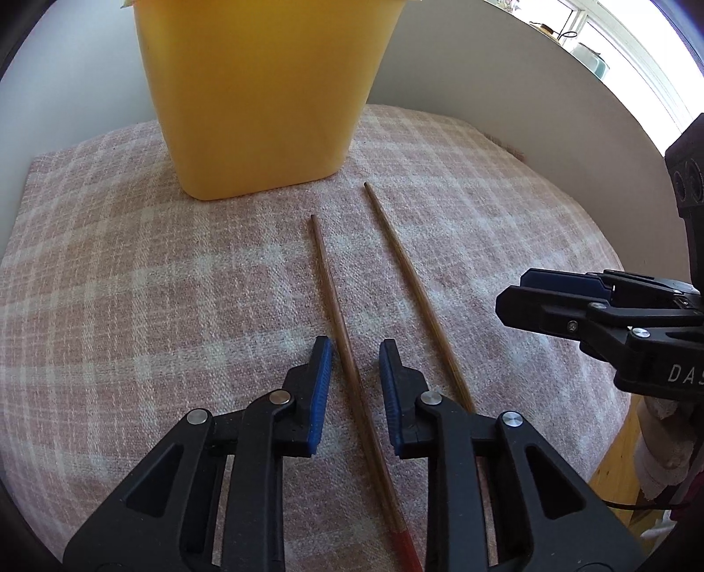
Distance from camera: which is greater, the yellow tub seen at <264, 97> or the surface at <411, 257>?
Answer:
The surface at <411, 257> lies farther out.
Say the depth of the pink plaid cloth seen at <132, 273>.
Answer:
Estimated at 0.113 metres.
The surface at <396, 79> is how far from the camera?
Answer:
The surface at <396, 79> sits about 0.314 metres away.
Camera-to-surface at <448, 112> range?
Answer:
Close to 0.328 metres.
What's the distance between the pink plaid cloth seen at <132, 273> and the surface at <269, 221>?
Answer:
That's roughly 0.087 metres.
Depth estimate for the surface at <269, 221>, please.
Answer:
Looks like 0.149 metres.
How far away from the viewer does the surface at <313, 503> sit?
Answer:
Around 0.084 metres.
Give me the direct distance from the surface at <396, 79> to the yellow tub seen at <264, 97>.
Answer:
Around 0.311 metres, point to point.
